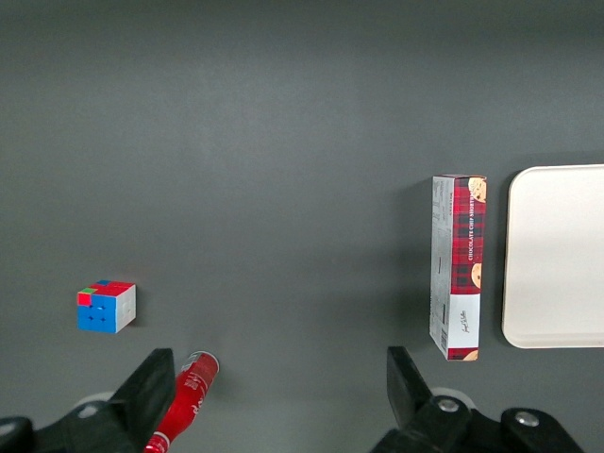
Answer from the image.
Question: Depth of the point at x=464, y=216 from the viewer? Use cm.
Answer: 43.8cm

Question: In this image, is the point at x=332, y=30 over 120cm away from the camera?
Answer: No

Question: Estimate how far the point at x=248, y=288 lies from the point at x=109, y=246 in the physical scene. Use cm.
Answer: 22.1cm

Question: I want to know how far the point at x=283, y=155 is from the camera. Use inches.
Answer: 20.5in

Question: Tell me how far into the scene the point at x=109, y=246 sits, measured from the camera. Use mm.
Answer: 552mm

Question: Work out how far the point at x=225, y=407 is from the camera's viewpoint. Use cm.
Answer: 58.5cm

